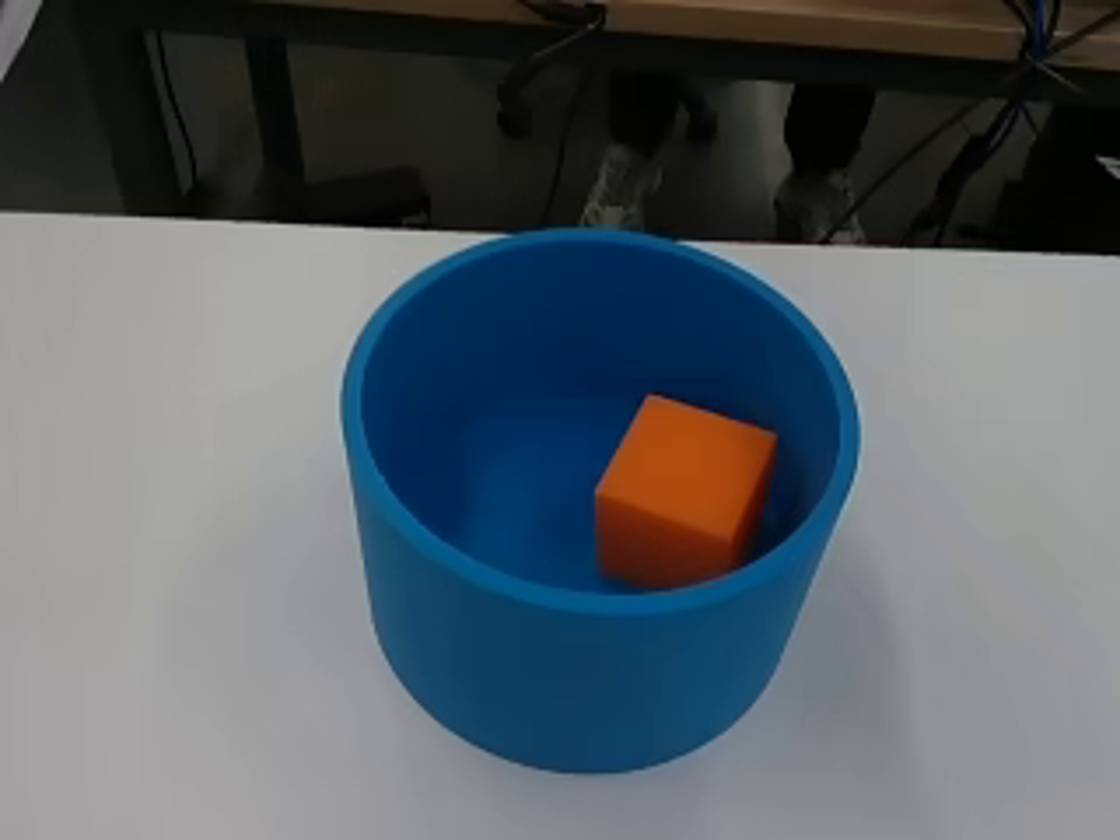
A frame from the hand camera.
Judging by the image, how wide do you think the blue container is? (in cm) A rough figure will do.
14
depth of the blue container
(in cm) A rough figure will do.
31
